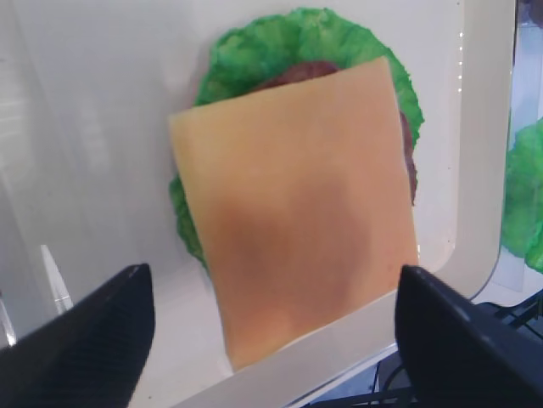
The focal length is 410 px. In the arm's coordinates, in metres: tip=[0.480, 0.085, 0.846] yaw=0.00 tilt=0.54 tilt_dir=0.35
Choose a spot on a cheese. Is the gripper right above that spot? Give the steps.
Cheese: at (293, 213)
Where the gripper would land: (249, 262)
Error right in the picture ≈ 0.015 m
Error up in the picture ≈ 0.015 m
Picture right, in the arm's axes = (cos(yaw), sin(yaw)) = (cos(0.00), sin(0.00)) = (1.000, 0.000)
Picture up, in the arm's axes = (-sin(yaw), cos(yaw)) = (0.000, 1.000)
Move = error right × picture right + error up × picture up = 0.015 × (1.000, 0.000) + 0.015 × (0.000, 1.000) = (0.015, 0.015) m
Goal = tip + move = (0.480, 0.085) + (0.015, 0.015) = (0.495, 0.100) m
Length of the move = √(0.015² + 0.015²) = 0.021 m
Lined up (within 0.02 m)? 0.021 ≥ 0.02, so no
